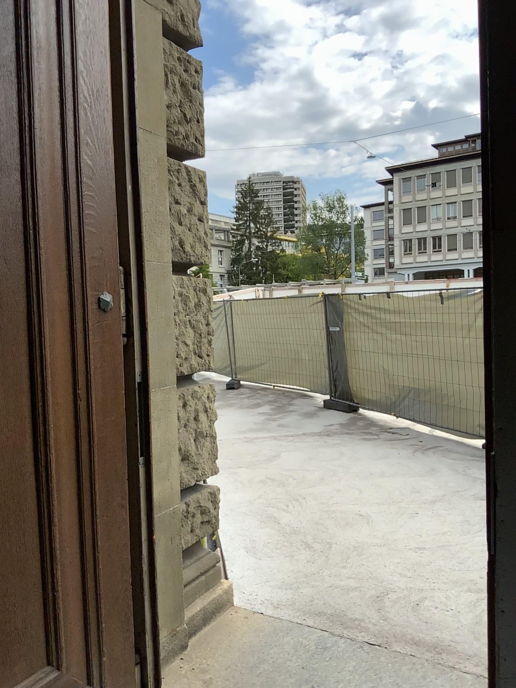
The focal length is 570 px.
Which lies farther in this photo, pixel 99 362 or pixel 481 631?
pixel 481 631

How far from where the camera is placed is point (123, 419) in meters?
1.86

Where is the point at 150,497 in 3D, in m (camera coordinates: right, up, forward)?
(-0.39, -0.55, 2.03)

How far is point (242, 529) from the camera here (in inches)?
156

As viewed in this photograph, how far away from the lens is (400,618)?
8.75ft

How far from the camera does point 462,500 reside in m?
4.47

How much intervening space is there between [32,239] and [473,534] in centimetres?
334

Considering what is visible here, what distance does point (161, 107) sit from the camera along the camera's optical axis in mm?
2355

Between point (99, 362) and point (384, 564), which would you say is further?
point (384, 564)

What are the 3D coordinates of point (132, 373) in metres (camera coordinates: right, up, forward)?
(-0.43, -0.11, 1.94)

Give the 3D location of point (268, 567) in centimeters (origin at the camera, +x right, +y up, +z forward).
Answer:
(6, -130, 331)

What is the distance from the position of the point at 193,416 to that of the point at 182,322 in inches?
17.8

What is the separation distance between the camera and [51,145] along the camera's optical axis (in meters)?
1.59

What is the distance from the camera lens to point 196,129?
2.61 m

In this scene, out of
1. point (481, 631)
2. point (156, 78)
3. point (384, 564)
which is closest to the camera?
point (156, 78)

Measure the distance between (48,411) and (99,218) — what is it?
60cm

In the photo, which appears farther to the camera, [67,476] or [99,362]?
[99,362]

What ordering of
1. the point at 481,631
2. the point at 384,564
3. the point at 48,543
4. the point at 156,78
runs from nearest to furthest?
1. the point at 48,543
2. the point at 156,78
3. the point at 481,631
4. the point at 384,564

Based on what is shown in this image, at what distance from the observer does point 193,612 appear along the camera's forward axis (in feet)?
8.50

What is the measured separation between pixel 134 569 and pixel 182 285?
3.84 ft

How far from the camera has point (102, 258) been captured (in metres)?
1.76

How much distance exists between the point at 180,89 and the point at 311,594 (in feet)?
8.33

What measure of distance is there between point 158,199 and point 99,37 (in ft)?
2.20
